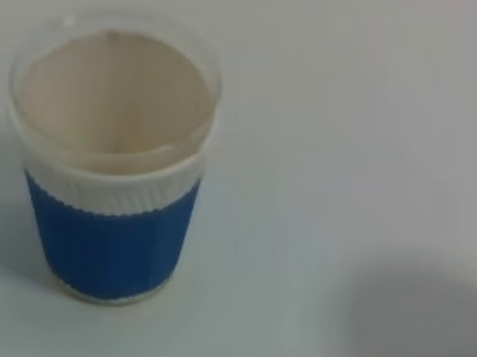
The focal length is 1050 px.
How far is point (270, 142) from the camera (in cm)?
48.1
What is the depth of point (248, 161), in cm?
47.4
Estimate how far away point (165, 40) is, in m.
0.365
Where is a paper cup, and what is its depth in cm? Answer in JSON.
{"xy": [135, 176], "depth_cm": 34.5}
